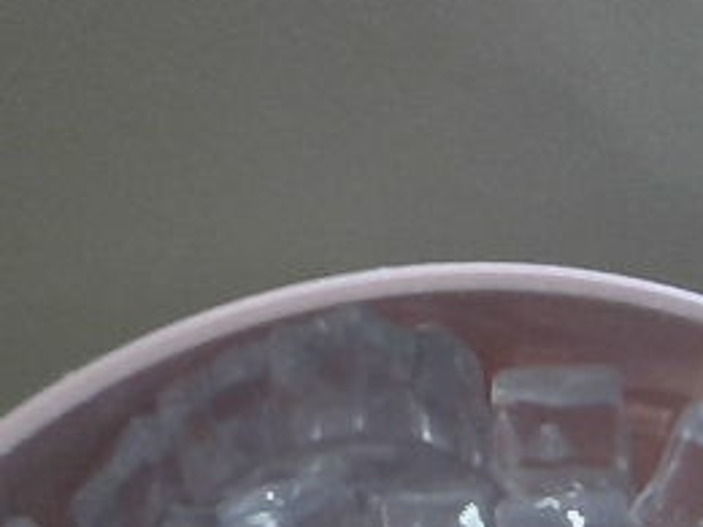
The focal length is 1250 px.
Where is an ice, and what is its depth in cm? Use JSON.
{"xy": [558, 436], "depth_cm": 20.6}
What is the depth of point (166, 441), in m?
0.205
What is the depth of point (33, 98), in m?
0.251
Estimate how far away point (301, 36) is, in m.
0.256
